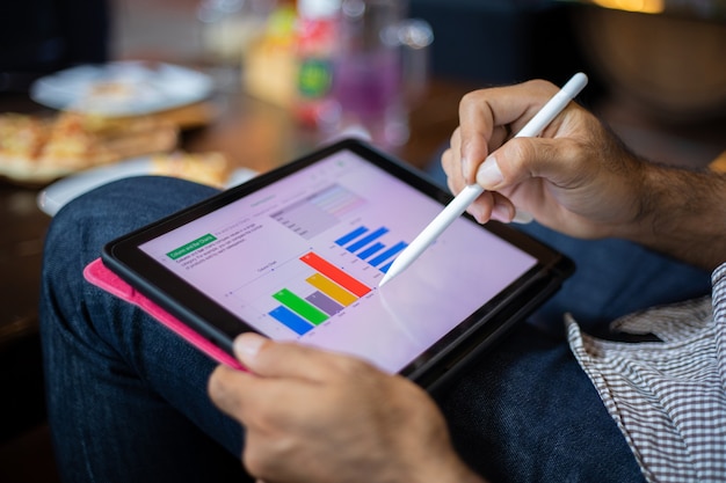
(1) How far apart are the stylus located at (476, 188) and pixel (297, 196) in real space, point to point?
Solution: 11.1 cm
(2) What's the z-distance of the stylus located at (476, 188) from the camera?
Solution: 68.0 cm
(3) Does the pink tablet case lie farther from the camera than pixel (53, 156)?
Solution: no
(4) I'd like the distance from the camera to pixel (175, 272).
Solution: 62.0 cm
(5) Report the depth value at pixel (297, 196).
Solution: 71.3 cm
(6) How far does the camera sit from pixel (259, 361)?
Solution: 56.7 cm
